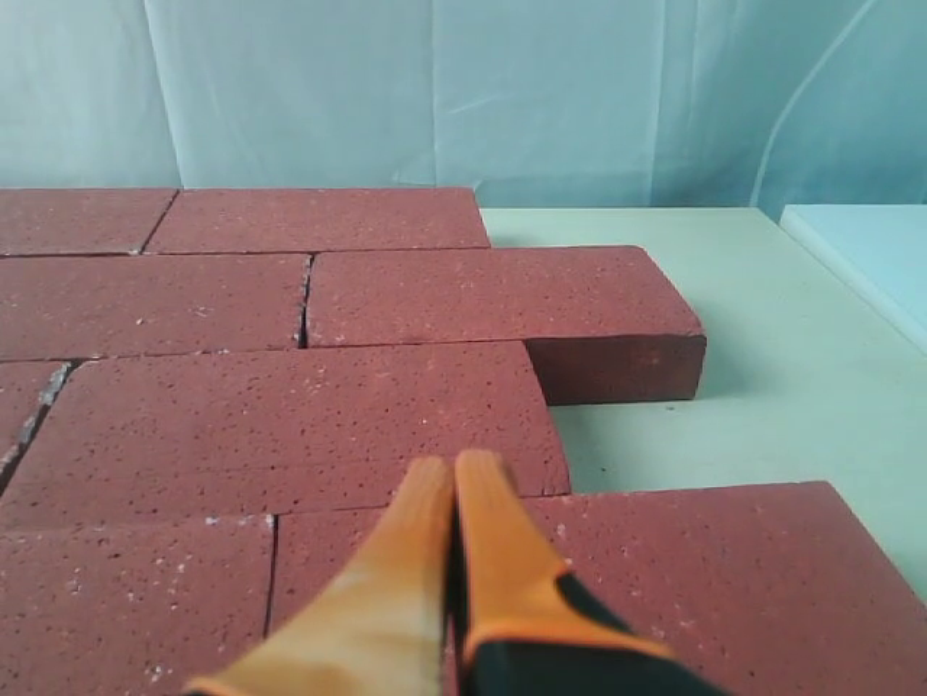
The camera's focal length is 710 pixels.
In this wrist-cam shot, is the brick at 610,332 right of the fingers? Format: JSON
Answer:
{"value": true}
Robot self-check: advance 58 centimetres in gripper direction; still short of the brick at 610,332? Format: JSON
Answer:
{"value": false}
